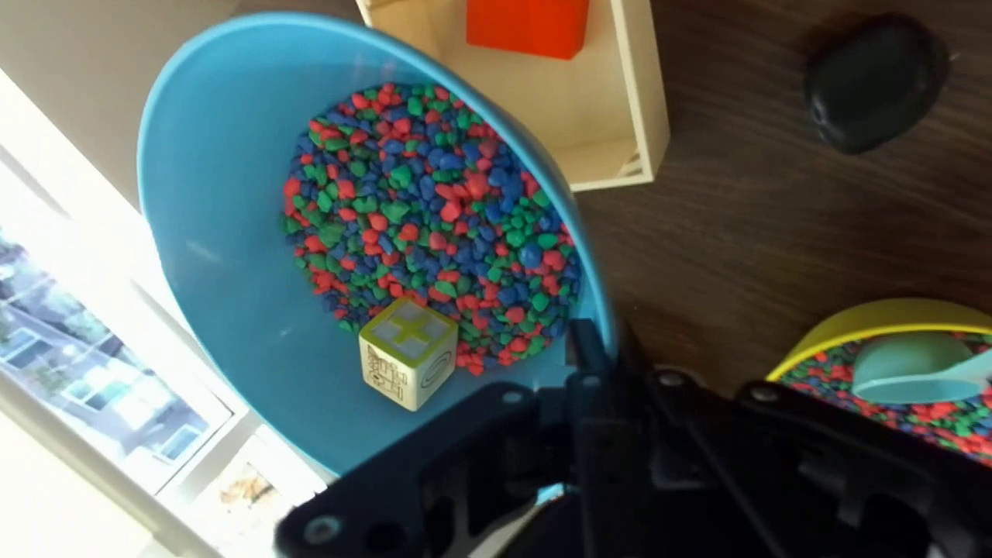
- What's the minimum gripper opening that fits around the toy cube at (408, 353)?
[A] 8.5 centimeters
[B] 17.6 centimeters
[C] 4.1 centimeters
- [C]
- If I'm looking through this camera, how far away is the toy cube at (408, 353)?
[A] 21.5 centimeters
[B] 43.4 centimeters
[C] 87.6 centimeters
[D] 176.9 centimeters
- [A]
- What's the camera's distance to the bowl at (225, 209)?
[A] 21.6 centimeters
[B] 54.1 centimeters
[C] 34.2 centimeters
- [A]
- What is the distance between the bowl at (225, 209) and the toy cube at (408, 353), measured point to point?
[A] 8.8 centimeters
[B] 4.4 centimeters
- [A]
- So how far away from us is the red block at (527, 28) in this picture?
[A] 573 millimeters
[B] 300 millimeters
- [B]
